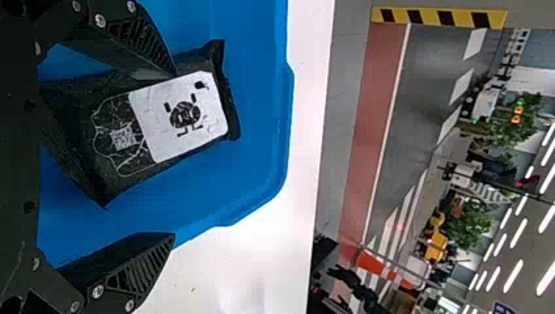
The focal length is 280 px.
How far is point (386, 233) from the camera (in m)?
5.045
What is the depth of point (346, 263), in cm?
367.0
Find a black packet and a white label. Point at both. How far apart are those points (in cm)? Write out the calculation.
Black packet: pixel (106, 148), depth ≈ 18.8 cm
White label: pixel (176, 106), depth ≈ 20.7 cm
Gap in the image plane ≈ 5.1 cm
Depth gap = 20.7 − 18.8 = 1.9 cm
Distance = √(gap in the image plane² + depth gap²) = √(5.1² + 1.9²) = 5.4 cm
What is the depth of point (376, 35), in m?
2.368
